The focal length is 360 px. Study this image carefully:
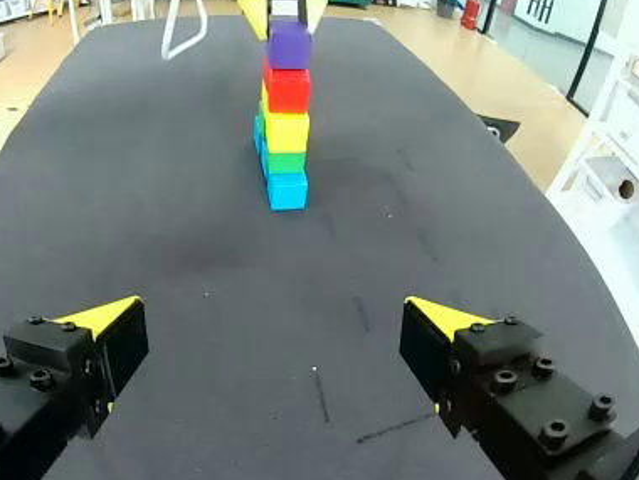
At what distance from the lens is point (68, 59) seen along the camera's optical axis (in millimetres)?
467

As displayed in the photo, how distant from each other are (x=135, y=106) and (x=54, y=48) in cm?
303.3

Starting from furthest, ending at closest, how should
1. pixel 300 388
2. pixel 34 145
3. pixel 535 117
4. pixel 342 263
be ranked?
pixel 535 117 > pixel 34 145 > pixel 342 263 > pixel 300 388

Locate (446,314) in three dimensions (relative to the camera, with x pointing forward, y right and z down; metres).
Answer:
(0.095, 0.036, 0.022)

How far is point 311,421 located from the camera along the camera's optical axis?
206mm

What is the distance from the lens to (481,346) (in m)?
0.07

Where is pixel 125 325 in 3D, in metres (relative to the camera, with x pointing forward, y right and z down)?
(0.088, -0.054, 0.026)

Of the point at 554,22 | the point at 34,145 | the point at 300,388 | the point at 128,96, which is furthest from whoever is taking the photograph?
the point at 554,22

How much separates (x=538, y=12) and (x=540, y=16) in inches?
1.89

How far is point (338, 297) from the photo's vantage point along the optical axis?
0.877 feet

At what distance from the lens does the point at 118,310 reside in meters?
0.09

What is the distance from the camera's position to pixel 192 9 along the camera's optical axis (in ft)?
9.12

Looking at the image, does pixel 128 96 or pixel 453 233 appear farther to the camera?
pixel 128 96

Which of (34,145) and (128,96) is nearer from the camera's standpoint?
(34,145)

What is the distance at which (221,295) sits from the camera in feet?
0.83

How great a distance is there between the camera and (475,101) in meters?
2.21

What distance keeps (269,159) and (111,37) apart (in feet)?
1.83

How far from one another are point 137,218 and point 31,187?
145mm

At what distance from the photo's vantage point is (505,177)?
39.2cm

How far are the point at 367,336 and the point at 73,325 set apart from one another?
207 mm

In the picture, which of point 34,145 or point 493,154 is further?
point 493,154

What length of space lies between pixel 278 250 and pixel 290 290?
3.8 centimetres

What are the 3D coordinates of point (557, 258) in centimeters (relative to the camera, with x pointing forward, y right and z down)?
(31.8, 25.3, 3.1)
